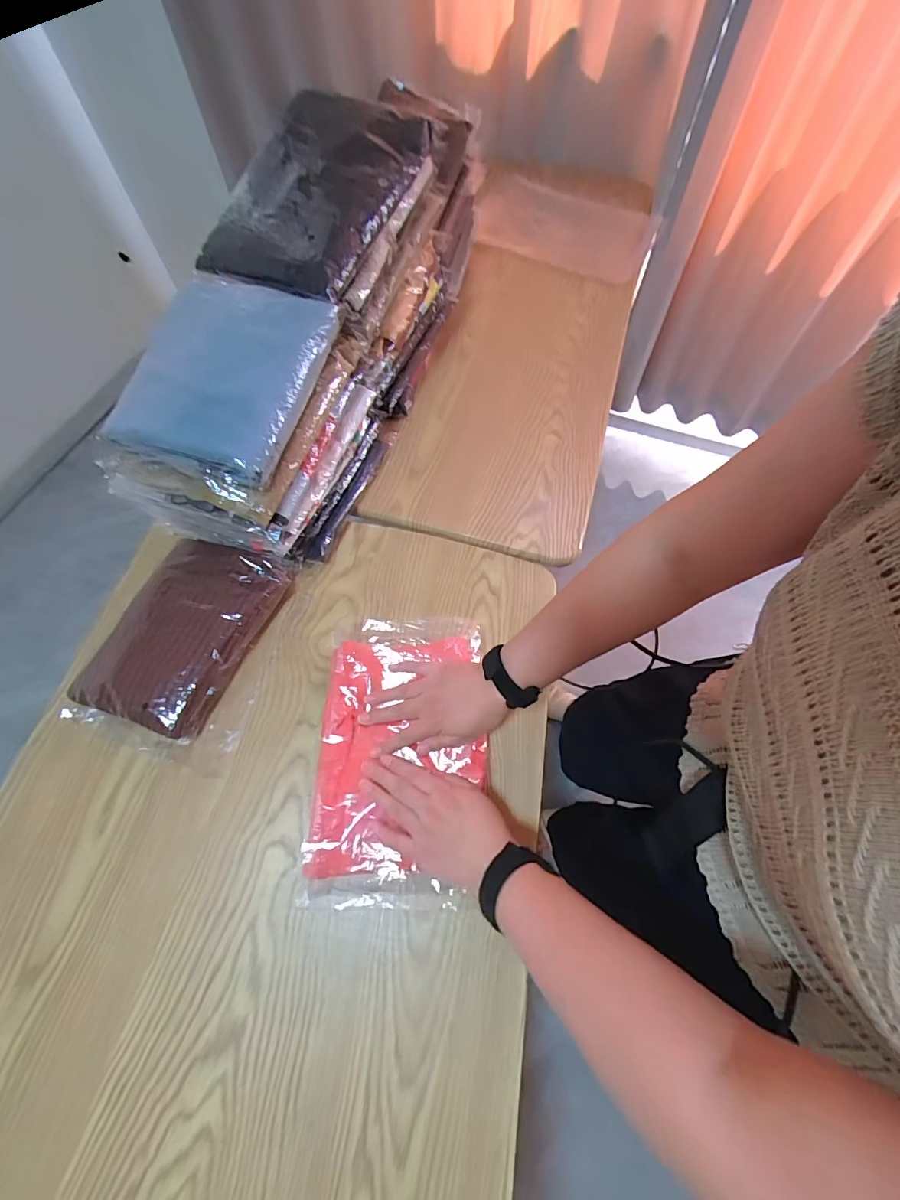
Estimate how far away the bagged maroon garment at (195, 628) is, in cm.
53.5
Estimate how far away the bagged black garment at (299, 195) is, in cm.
51.7
